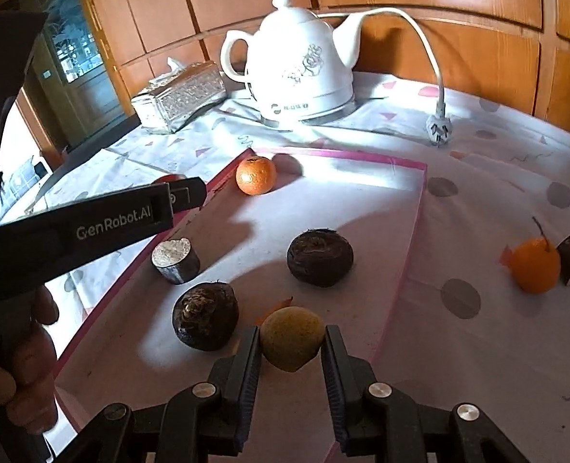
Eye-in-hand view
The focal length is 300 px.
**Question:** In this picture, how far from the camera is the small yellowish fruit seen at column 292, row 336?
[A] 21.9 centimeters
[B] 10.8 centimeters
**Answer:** B

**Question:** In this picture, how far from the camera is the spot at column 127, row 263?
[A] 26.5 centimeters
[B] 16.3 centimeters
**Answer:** A

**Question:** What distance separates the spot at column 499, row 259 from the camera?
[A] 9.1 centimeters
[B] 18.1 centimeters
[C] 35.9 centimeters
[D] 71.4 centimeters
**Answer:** B

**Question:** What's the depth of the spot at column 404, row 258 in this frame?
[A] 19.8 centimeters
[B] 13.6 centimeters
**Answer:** A

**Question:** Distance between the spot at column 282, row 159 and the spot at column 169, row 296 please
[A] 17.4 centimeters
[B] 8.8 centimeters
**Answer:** A

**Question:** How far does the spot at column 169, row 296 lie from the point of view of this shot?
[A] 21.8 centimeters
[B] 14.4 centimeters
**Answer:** A

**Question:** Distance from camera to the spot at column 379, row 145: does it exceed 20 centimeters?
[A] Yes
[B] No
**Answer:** A

